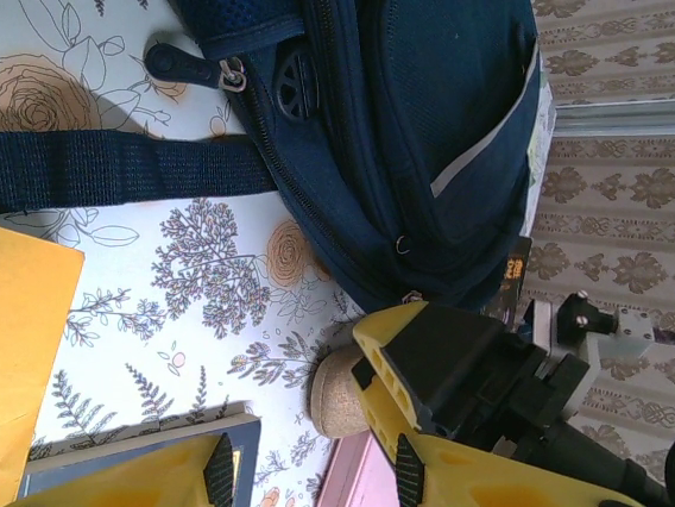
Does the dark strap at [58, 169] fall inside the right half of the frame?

No.

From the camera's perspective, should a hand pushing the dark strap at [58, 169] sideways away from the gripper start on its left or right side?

Right.

